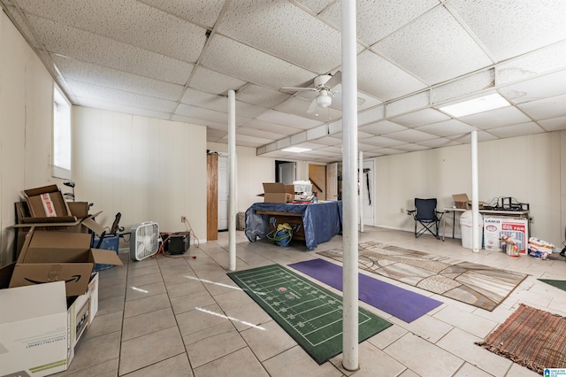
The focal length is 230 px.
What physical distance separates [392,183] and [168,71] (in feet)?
22.3

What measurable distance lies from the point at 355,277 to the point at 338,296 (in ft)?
3.82

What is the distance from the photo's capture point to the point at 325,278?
2.93 m

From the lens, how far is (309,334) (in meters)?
1.77

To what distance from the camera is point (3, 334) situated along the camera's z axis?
1261mm

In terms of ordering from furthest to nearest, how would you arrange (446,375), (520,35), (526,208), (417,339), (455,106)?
(526,208) → (455,106) → (520,35) → (417,339) → (446,375)

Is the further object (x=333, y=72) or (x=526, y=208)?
(x=526, y=208)

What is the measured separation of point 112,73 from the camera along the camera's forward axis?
2779 mm

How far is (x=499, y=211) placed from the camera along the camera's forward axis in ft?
15.0

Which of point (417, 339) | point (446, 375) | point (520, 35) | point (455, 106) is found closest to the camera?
point (446, 375)

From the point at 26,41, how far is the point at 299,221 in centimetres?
433

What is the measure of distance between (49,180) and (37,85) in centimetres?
111

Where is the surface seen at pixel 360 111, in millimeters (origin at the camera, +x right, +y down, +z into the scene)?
(1398, -1398, 4102)

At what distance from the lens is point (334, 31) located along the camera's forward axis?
2059mm

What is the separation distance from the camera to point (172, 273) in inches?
121

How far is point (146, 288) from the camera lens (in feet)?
8.56

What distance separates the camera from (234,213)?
3289 mm

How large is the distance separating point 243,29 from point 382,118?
107 inches

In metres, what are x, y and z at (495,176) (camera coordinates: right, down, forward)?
(4.93, -0.28, 5.27)

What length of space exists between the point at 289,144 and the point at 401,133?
8.51 ft

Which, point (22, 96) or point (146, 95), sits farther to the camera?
point (146, 95)

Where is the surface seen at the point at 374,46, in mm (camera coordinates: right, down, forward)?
(905, -1404, 2246)

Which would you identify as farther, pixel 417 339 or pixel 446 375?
pixel 417 339
